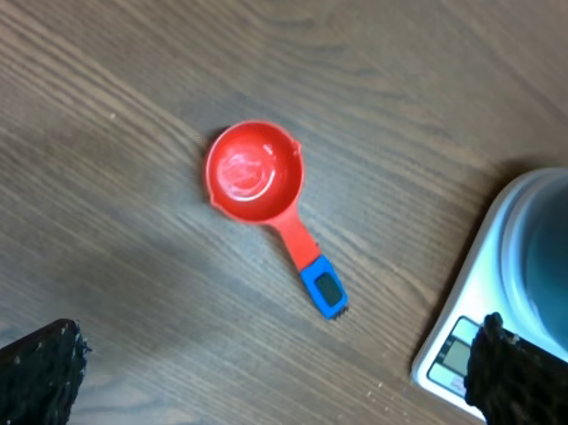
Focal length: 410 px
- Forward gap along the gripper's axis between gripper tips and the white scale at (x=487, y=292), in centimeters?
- 17.9 cm
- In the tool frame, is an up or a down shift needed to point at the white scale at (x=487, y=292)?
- down
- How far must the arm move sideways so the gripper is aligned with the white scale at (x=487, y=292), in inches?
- right: 6.2 in
